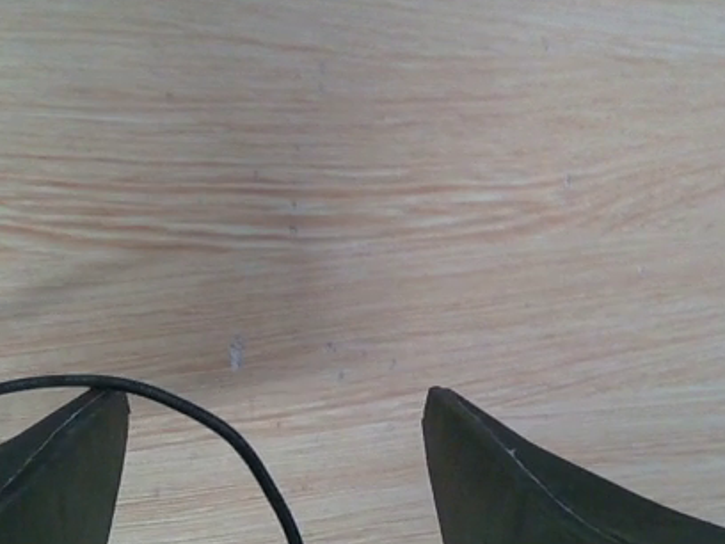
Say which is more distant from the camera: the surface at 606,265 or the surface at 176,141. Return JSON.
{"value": "surface at 606,265"}
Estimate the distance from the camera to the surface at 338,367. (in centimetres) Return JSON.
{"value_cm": 20.7}
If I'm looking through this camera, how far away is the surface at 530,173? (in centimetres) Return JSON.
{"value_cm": 23.5}
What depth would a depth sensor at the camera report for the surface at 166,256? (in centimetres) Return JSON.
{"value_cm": 19.1}
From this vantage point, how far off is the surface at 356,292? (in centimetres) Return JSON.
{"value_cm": 21.0}
